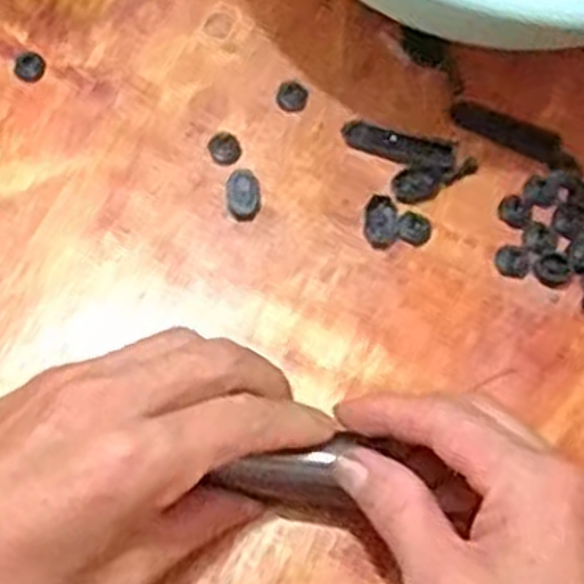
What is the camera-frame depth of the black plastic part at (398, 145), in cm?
46.8
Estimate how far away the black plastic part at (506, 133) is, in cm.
47.3
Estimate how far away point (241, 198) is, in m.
0.459
